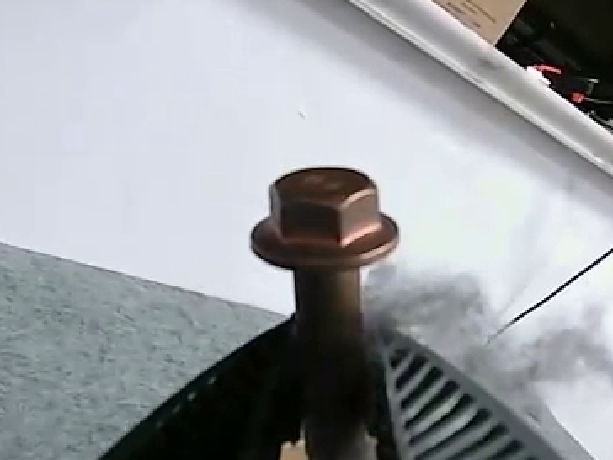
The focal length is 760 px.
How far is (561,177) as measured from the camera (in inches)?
26.30

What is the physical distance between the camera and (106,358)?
419mm

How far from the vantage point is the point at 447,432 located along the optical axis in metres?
0.102

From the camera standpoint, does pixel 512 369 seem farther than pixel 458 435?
Yes

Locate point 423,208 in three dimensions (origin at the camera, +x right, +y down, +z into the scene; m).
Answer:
(0.096, -0.018, 0.613)

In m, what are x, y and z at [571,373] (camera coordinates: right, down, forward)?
(0.291, 0.157, 0.816)

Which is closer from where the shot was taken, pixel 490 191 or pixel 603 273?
pixel 490 191

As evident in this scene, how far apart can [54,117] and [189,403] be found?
36.7 centimetres

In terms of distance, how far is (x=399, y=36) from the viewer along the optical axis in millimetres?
518

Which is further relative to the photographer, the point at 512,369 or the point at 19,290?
the point at 512,369

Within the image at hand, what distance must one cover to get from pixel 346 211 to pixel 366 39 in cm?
41.5

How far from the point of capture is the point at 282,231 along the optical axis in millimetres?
120

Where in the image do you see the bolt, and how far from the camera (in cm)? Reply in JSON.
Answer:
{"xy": [325, 302], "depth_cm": 12.1}

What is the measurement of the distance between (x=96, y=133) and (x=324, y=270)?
1.229 ft

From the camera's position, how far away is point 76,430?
35.3cm

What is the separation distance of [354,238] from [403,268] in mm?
523

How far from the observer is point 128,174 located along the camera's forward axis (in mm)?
487

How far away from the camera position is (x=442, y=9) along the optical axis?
0.494 meters
